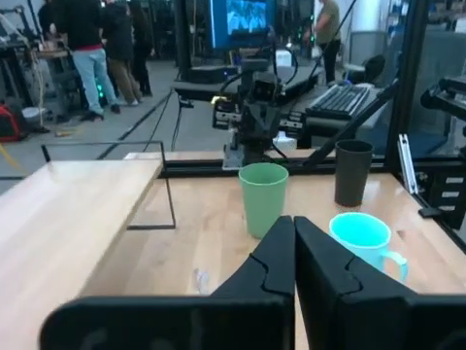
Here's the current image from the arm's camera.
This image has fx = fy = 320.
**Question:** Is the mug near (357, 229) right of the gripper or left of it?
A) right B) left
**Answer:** A

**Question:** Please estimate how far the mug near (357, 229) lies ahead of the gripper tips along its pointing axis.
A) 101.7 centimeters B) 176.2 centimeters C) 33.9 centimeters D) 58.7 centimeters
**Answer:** C

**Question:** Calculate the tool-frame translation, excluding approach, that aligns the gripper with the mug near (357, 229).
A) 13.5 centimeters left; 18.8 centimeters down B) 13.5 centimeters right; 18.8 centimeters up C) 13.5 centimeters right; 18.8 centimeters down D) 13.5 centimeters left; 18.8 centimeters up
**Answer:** C

